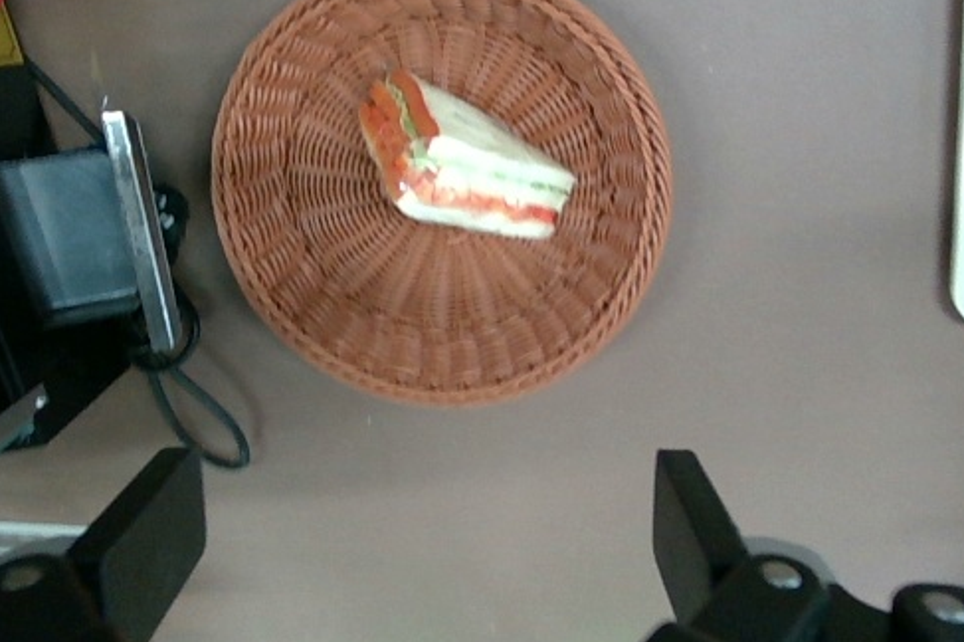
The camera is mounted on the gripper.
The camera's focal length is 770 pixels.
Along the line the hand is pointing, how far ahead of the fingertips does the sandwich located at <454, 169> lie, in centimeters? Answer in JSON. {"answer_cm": 26.5}
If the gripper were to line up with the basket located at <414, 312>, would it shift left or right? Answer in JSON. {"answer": "left"}
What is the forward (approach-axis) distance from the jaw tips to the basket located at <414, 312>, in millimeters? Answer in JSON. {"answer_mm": 388}
